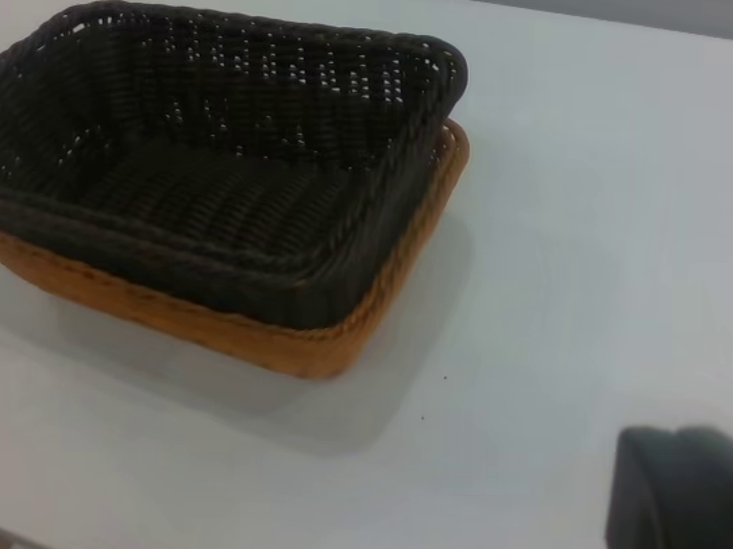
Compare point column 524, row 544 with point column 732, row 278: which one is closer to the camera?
point column 524, row 544
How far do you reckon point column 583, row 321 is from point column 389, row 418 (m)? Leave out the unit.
0.134
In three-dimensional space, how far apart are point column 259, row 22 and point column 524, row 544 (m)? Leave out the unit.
0.343
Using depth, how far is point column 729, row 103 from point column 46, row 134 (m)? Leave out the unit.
0.490
